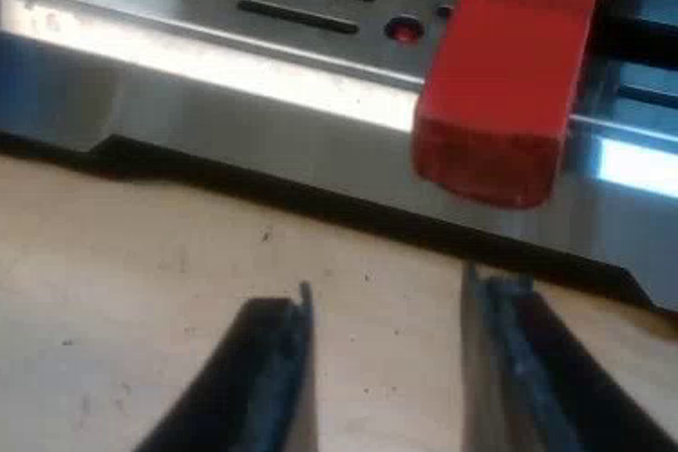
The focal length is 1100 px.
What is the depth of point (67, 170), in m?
0.348
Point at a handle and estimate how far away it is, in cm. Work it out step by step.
Pixel: (498, 96)
Opposite edges: (442, 43), (578, 73)
Size in the image = sqrt((578 - 442)**2 + (73 - 43)**2) = 139 px
Real size ~ 2.0 cm
Distance = focal length * real size / size in the image = 1100 * 2.0 / 139 = 15.8 cm
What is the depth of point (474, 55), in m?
0.158
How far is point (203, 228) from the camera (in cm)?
33.2
